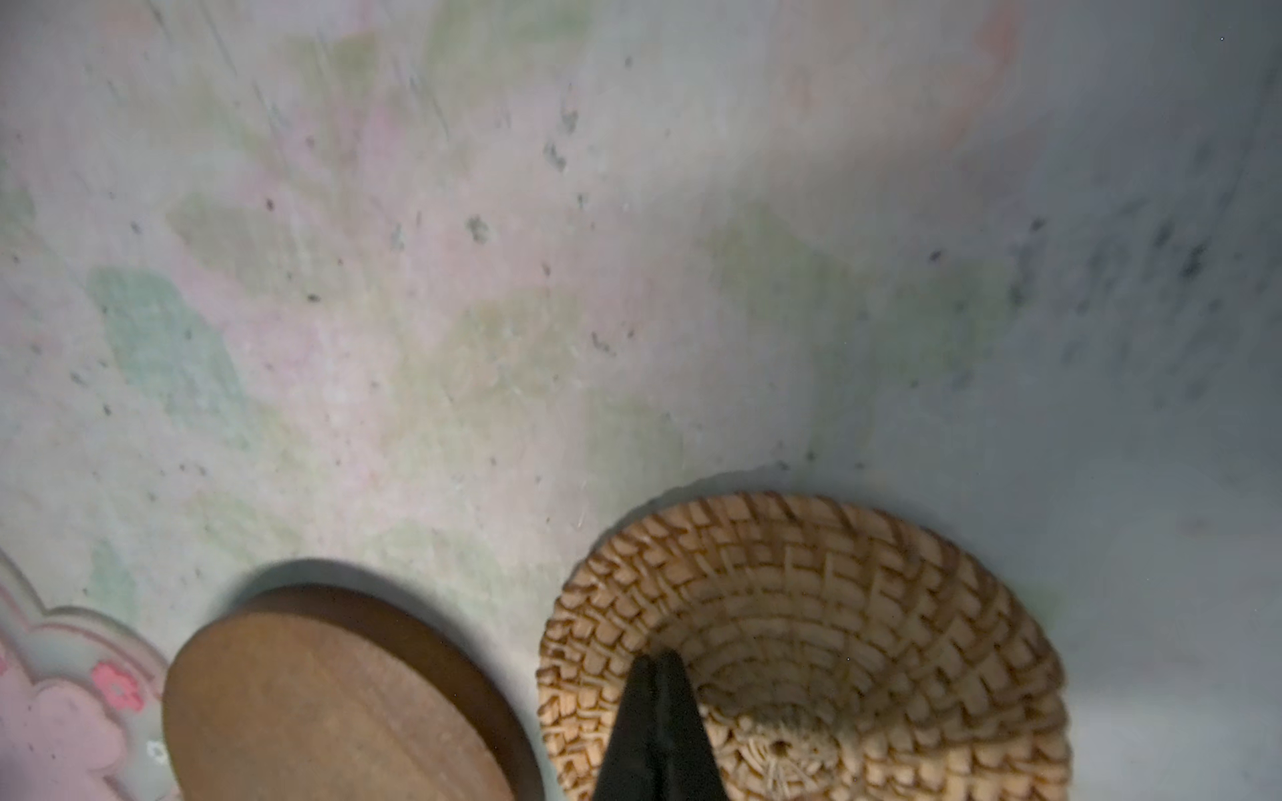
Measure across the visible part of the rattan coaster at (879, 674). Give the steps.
Real size ≈ 9.9 cm
Edges: (540, 647), (1051, 647)
Apparent size = 1051 - 540 = 511 px
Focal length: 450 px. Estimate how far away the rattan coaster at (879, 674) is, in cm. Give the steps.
Depth = focal length · real size / apparent size = 450 · 9.9 / 511 = 8.7 cm
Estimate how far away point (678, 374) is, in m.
0.085
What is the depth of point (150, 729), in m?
0.143
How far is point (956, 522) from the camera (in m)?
0.081
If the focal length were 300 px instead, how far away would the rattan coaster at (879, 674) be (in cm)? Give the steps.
Depth = focal length · real size / apparent size = 300 · 9.9 / 511 = 5.8 cm
